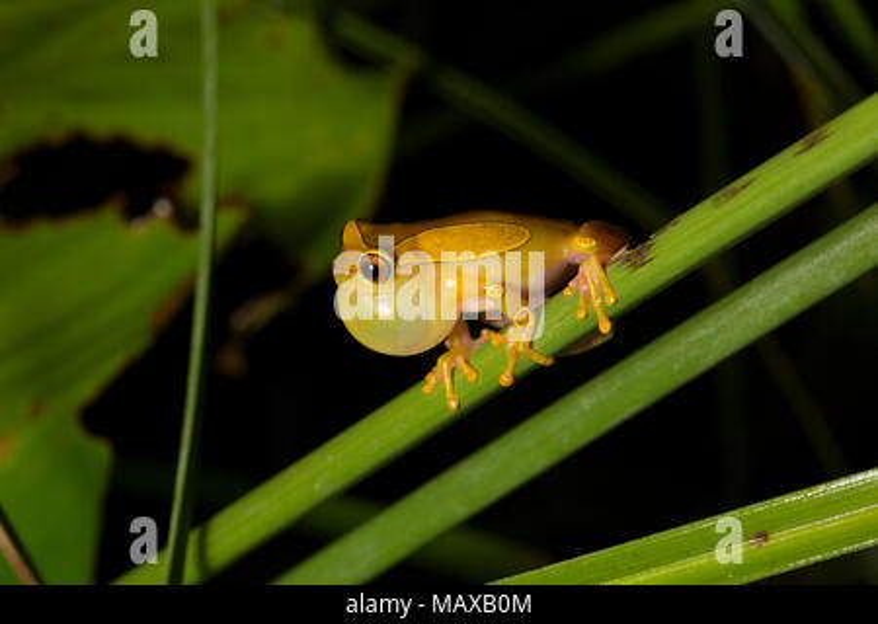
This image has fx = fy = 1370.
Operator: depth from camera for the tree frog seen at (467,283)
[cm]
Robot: approximately 10.6 centimetres
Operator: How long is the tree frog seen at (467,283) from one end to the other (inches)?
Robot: approximately 0.9 inches
